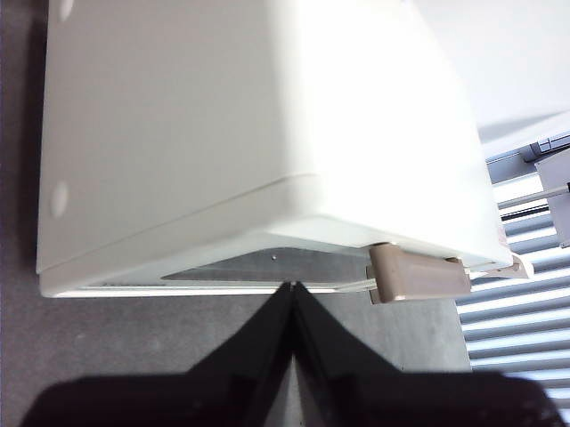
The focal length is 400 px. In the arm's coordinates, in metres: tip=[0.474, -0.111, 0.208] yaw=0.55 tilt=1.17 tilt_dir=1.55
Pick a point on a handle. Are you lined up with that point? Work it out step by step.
Handle: pixel (418, 275)
Going straight down, the gripper lands at: (27, 375)
Error right in the picture ≈ 0.100 m
Error up in the picture ≈ 0.041 m
Picture right, in the arm's axes = (cos(yaw), sin(yaw)) = (cos(0.55), sin(0.55)) = (0.853, 0.523)
Picture up, in the arm's axes = (-sin(yaw), cos(yaw)) = (-0.523, 0.853)
Move = error right × picture right + error up × picture up = 0.100 × (0.853, 0.523) + 0.041 × (-0.523, 0.853) = (0.064, 0.087) m
Target = tip + move = (0.474, -0.111) + (0.064, 0.087) = (0.538, -0.024) m
Distance to move = √(0.064² + 0.087²) = 0.108 m
Lined up (within 0.02 m)? 0.108 ≥ 0.02, so no
